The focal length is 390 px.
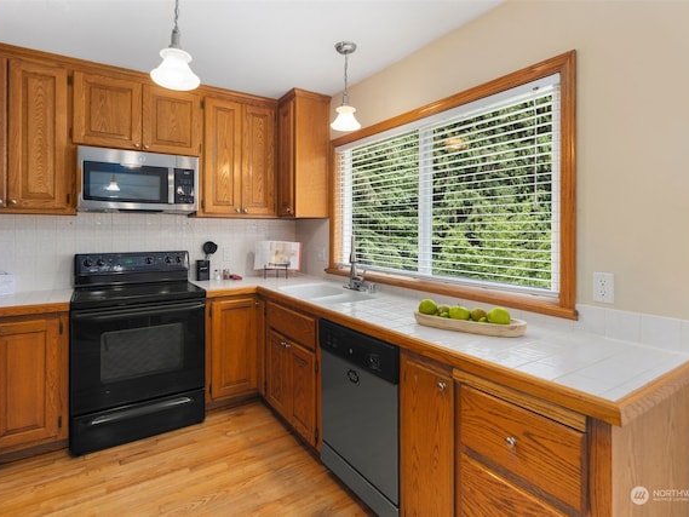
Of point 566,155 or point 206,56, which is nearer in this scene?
point 566,155

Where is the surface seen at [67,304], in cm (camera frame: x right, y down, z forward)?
(-160, 27, 221)

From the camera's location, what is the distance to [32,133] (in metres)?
2.37

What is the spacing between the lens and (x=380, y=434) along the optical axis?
1.72m

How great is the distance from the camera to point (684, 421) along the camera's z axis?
1290 mm

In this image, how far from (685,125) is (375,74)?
1.82 m

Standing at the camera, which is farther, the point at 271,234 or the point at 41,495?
the point at 271,234

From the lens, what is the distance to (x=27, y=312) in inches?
83.2

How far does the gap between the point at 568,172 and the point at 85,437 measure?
2861mm

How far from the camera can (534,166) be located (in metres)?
1.82

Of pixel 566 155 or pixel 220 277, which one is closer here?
pixel 566 155

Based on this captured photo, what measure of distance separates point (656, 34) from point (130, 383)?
3.02m

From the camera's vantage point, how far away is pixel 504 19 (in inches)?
74.3

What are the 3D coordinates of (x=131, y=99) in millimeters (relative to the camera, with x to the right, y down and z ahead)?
(-1475, -1096, 2660)

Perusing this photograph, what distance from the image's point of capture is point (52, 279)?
2666 millimetres

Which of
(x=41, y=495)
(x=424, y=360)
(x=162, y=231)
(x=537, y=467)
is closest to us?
(x=537, y=467)

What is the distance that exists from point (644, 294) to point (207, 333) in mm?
2423

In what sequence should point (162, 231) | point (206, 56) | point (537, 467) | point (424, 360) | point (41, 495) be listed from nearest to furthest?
point (537, 467), point (424, 360), point (41, 495), point (206, 56), point (162, 231)

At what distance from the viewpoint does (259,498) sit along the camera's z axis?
75.6 inches

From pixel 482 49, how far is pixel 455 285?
122 centimetres

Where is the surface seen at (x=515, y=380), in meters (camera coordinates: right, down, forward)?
(0.50, 0.36, 1.16)

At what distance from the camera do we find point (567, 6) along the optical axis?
5.40 feet

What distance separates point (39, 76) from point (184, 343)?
1.90 meters
